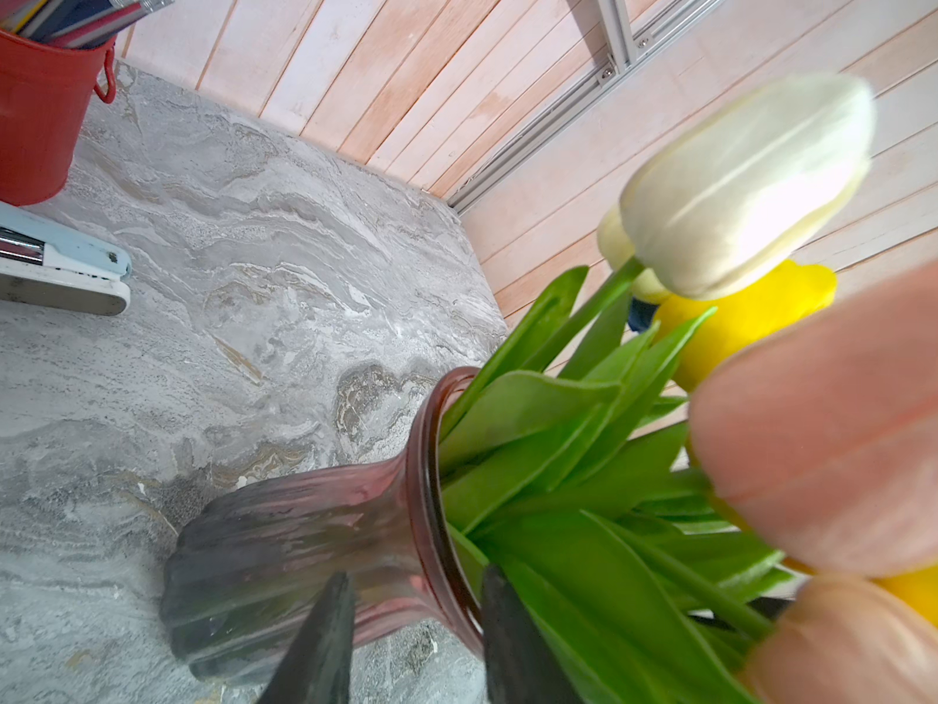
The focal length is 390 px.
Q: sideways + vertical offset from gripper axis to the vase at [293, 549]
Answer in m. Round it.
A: left: 0.06 m; down: 0.06 m
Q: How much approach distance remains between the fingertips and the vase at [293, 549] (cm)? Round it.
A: 6 cm
